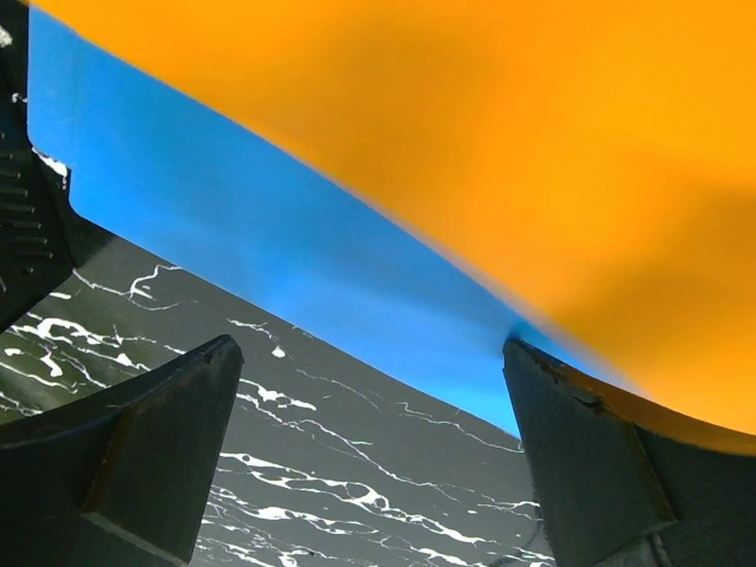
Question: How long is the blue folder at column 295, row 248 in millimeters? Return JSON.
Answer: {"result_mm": 165}

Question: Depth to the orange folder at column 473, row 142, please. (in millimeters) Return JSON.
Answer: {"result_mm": 112}

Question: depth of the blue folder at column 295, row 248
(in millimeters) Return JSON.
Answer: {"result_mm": 144}

